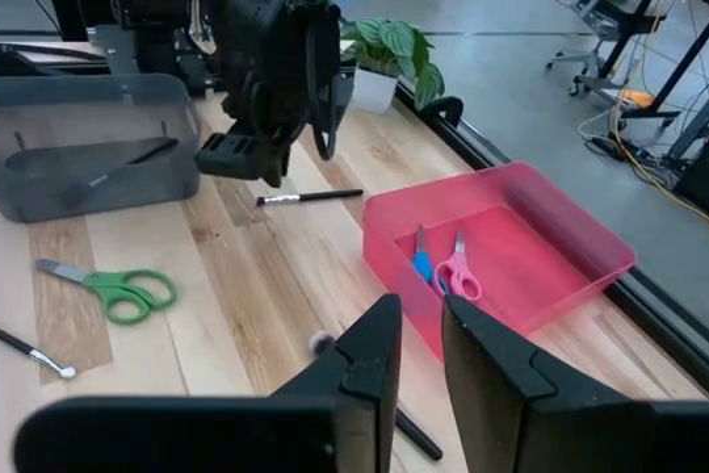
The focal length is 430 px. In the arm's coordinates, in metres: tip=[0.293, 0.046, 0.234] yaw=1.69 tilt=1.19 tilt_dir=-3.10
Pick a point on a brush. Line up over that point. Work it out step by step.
Brush: pixel (311, 197)
Going straight down, the gripper lands: below the image
Gap right in the image ≈ -0.054 m
Gap up in the image ≈ 0.346 m
Image right, in the arm's axes = (cos(yaw), sin(yaw)) = (cos(1.69), sin(1.69)) = (-0.119, 0.993)
Image up, in the arm's axes = (-sin(yaw), cos(yaw)) = (-0.993, -0.119)
Move = gap right * image right + gap up * image up = -0.054 * (-0.119, 0.993) + 0.346 * (-0.993, -0.119) = (-0.337, -0.095) m
Target = tip + move = (0.293, 0.046) + (-0.337, -0.095) = (-0.044, -0.049) m
Distance to move = sqrt((-0.337)^2 + (-0.095)^2) = 0.350 m
Lined up to begin with (within 0.02 m)? 0.350 >= 0.02, so no
